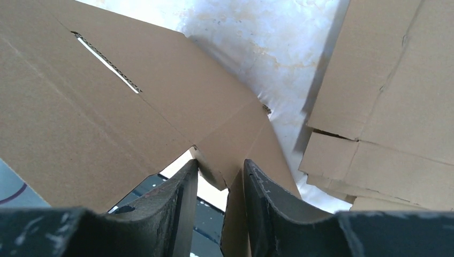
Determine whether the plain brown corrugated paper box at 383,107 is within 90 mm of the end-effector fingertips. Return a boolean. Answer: false
